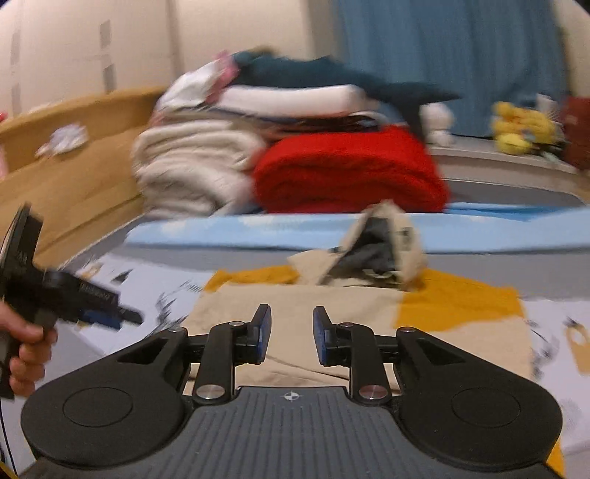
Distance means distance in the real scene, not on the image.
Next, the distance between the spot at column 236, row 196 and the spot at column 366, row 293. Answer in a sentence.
The vector from the spot at column 236, row 196 to the spot at column 366, row 293 has a length of 57.0 cm.
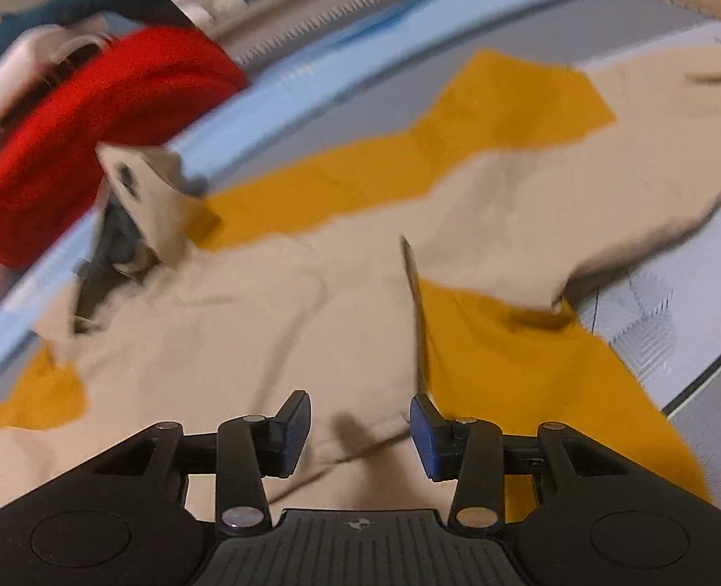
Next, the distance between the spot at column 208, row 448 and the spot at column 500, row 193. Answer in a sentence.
The vector from the spot at column 208, row 448 to the spot at column 500, row 193 has a length of 20.9 cm.
